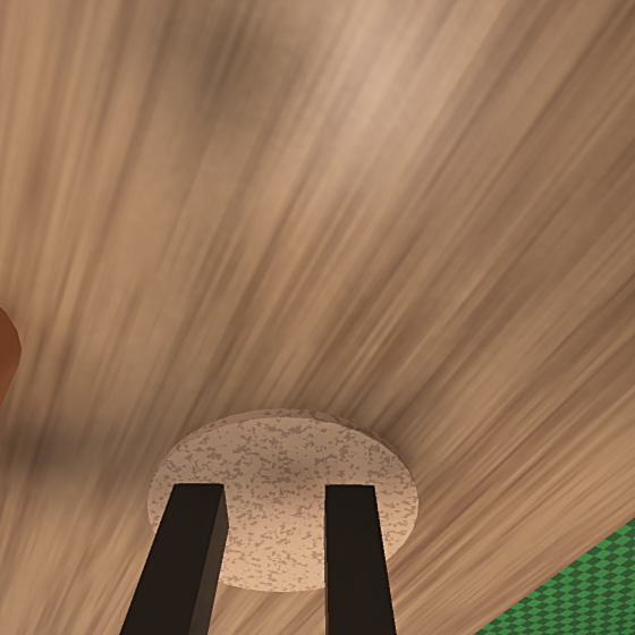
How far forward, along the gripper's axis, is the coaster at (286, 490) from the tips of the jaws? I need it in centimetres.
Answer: 2.1 centimetres
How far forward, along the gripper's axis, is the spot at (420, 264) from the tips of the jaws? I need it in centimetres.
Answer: 2.4 centimetres
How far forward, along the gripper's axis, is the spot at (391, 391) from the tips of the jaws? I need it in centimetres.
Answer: 2.5 centimetres
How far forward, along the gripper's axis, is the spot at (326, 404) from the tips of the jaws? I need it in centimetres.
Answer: 2.5 centimetres
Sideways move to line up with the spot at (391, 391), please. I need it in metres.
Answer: Right 0.035 metres
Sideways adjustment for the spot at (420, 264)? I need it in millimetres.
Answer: Right 39 millimetres
